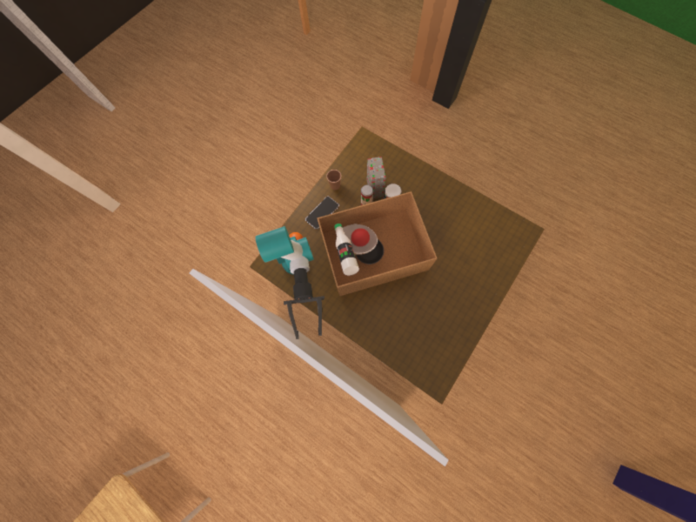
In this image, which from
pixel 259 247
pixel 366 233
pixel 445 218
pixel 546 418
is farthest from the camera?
pixel 546 418

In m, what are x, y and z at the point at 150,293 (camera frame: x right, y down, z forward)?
(-1.435, 0.237, 2.450)

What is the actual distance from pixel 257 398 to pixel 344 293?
4.099ft

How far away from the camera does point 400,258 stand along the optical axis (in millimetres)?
1476

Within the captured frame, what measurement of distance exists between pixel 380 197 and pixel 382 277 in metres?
0.43

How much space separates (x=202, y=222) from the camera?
8.522 feet

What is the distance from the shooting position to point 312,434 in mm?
2143

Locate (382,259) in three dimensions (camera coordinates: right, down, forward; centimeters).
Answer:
(15.0, -0.6, 147.8)

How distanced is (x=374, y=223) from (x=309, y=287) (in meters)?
0.54

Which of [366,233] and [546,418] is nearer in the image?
[366,233]

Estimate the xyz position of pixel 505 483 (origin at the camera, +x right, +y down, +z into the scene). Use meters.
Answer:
(0.942, 1.334, 2.027)

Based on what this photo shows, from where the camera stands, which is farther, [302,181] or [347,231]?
[302,181]

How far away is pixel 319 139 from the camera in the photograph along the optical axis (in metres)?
2.77

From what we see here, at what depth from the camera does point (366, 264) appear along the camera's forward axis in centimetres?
147.3

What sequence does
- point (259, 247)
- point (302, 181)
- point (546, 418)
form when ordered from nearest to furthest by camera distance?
point (259, 247) < point (546, 418) < point (302, 181)

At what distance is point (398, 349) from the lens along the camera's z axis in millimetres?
1370

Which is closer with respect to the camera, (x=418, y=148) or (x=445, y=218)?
(x=445, y=218)

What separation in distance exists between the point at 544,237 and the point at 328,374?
2120 millimetres

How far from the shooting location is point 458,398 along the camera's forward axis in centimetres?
217.2

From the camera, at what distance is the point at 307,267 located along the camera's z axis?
116.0 cm

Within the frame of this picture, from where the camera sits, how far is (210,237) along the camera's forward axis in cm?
255.7

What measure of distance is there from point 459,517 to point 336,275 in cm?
169.1

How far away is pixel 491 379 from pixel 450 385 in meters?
1.06
